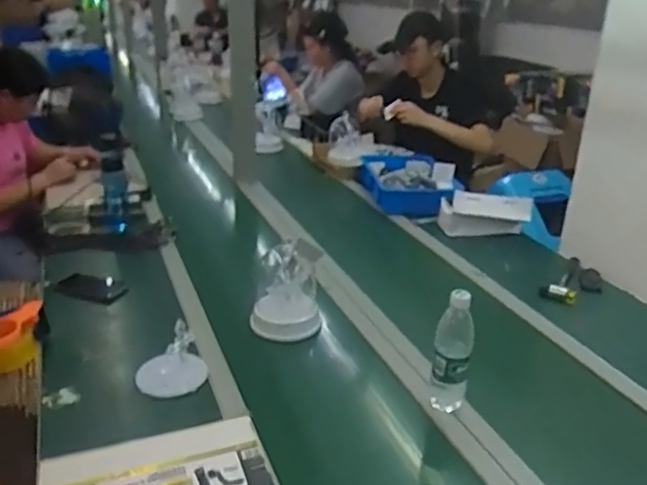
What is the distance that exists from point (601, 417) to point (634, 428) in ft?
0.178

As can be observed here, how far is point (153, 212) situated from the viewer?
6.103 ft

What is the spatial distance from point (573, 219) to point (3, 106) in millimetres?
1807

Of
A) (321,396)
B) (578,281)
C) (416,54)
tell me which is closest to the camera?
(321,396)

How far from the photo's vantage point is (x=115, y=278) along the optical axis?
1.668 metres

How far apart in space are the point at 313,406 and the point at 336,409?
53mm

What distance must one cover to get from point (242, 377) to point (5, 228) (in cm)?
116.0

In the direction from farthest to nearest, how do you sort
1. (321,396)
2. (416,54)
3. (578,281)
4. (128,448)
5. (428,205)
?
(416,54)
(428,205)
(578,281)
(321,396)
(128,448)

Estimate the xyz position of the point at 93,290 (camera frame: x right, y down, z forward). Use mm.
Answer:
(-545, 114, 1460)

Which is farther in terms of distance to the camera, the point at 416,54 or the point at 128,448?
the point at 416,54

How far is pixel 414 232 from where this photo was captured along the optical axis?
1.908 metres

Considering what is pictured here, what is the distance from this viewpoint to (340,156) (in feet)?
8.346

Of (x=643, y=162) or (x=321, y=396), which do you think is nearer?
(x=321, y=396)

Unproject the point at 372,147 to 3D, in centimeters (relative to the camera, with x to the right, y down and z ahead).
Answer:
(20.3, -39.2, 255.4)

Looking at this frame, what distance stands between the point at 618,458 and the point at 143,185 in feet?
5.355

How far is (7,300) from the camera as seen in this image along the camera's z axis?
1.557 metres

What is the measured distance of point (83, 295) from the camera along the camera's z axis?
1453 millimetres

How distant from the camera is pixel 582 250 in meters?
1.753

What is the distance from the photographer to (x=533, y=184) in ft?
7.313

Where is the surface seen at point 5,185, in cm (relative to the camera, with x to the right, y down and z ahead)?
(-105.1, -18.7, 203.5)

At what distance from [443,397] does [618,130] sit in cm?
92.1

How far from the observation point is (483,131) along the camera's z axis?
2384mm
